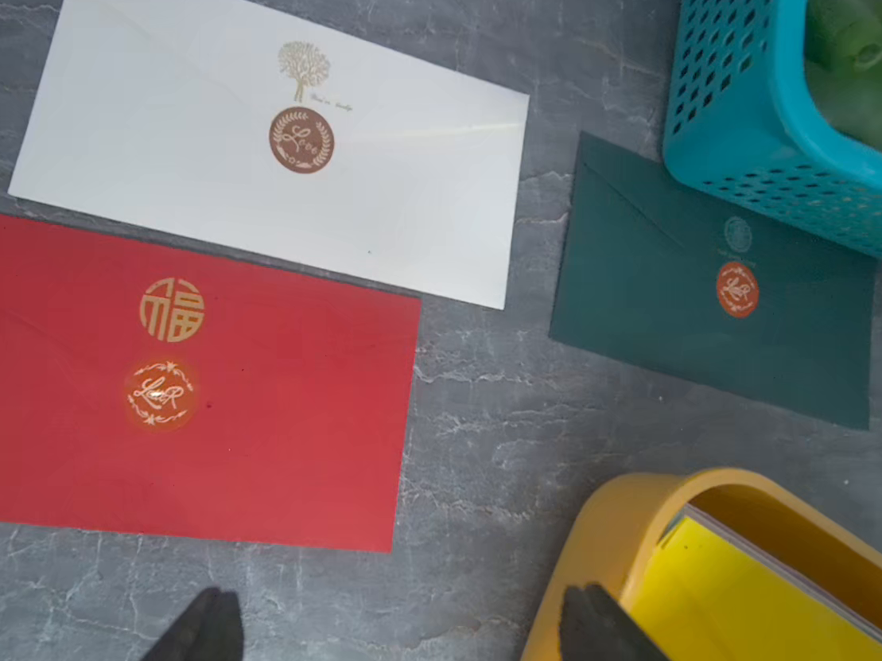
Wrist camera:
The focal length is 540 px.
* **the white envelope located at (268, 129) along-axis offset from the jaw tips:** 19.2 centimeters.
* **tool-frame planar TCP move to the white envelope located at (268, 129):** Left 6.0 centimeters, then up 4.5 centimeters.
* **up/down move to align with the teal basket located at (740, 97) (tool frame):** Up 5.9 centimeters.
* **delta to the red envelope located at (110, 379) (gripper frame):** Left 11.8 centimeters, then down 3.6 centimeters, then forward 12.0 centimeters.
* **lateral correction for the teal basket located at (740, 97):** Right.
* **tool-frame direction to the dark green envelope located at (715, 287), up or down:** Down.
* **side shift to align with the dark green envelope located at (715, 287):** Right 18.1 centimeters.
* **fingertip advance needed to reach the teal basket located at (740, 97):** 18.2 centimeters.
